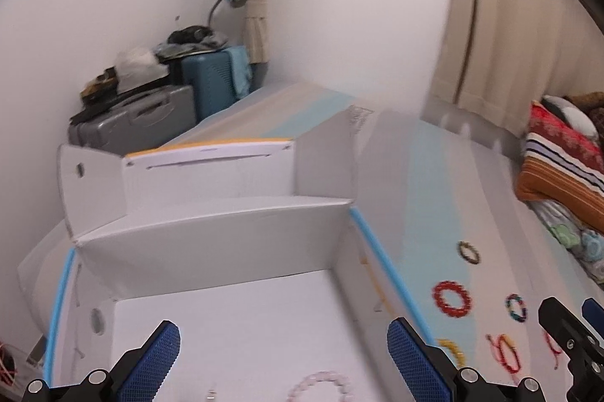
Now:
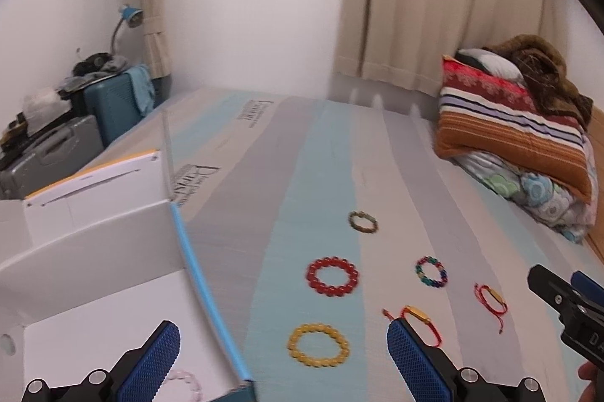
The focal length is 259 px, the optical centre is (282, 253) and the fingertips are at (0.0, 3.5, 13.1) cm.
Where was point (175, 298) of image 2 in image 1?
[319, 299]
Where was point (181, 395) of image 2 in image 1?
[329, 398]
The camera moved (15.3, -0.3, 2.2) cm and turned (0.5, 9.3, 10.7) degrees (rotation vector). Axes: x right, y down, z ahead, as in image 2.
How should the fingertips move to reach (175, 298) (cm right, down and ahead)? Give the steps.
Same point in image 1: (319, 299)
Lens distortion: too large to triangulate
Estimated depth ≈ 32.7 cm
Right of the camera ≈ -14.6 cm
Down from the camera ≈ 6.1 cm
Offset = (right, down, depth) - fingertips = (-14.6, 6.1, 32.7) - (0.0, 3.5, 13.1) = (-14.6, 2.6, 19.6) cm
Is that point where the fingertips would close? no
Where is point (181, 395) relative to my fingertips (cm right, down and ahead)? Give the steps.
Same point in image 1: (329, 398)
Lens distortion: too large to triangulate
Estimated depth ≈ 23.8 cm
Right of the camera ≈ -11.1 cm
Down from the camera ≈ 15.6 cm
Offset = (right, down, depth) - fingertips = (-11.1, 15.6, 23.8) - (0.0, 3.5, 13.1) = (-11.1, 12.1, 10.7) cm
Is that point where the fingertips would close? no
